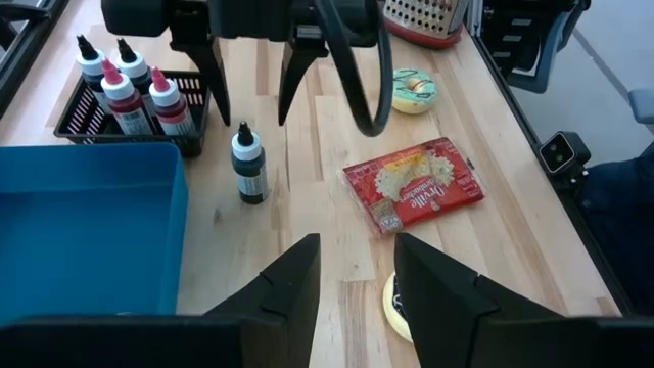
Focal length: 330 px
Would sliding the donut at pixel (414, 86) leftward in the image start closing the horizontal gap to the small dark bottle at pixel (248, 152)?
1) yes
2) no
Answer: 1
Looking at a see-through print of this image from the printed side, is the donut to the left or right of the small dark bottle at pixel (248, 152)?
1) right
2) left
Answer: 1
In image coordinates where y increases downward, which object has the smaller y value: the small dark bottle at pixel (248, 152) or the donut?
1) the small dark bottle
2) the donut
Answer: 2
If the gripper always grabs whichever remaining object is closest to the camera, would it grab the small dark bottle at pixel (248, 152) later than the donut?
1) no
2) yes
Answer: 1
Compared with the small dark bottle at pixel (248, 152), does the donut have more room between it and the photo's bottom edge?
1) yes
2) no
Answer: 1
